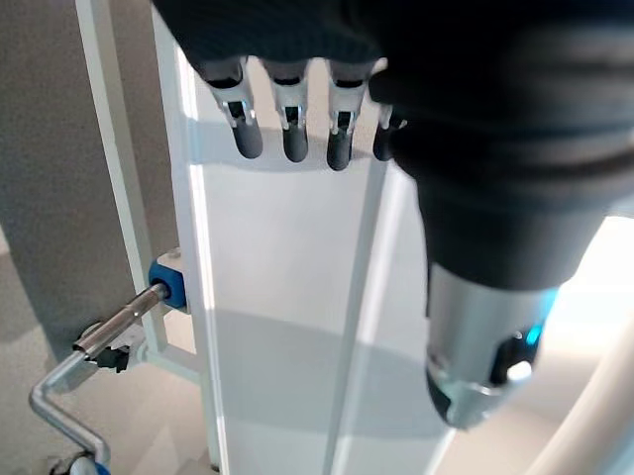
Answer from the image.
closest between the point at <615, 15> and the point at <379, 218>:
The point at <615, 15>
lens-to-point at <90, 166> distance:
456 millimeters
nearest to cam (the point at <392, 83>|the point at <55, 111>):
The point at <392, 83>
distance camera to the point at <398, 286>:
194 millimeters
